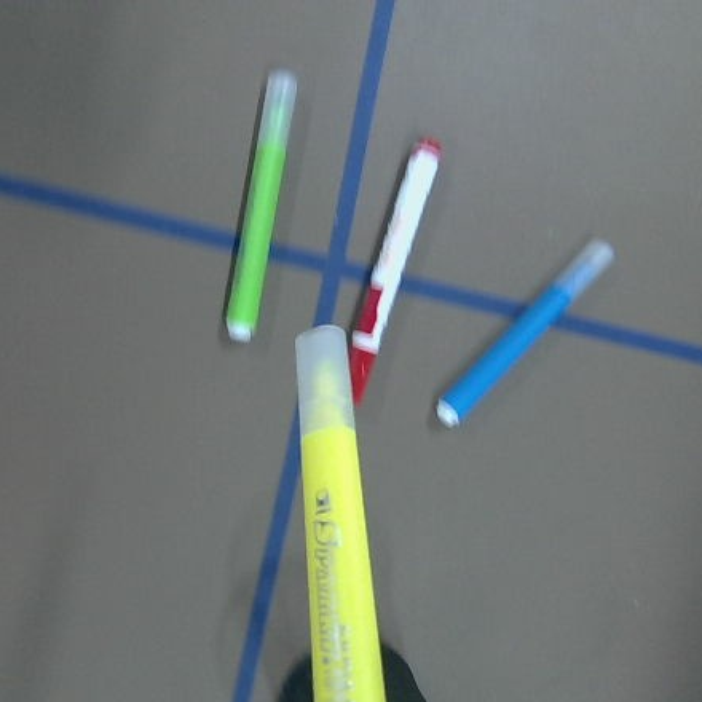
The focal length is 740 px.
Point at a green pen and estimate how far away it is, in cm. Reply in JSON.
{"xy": [281, 88], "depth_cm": 39.2}
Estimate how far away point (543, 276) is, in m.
0.419
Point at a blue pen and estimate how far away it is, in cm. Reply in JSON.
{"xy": [594, 259], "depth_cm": 42.3}
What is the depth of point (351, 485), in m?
0.186
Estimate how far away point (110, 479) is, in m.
0.387
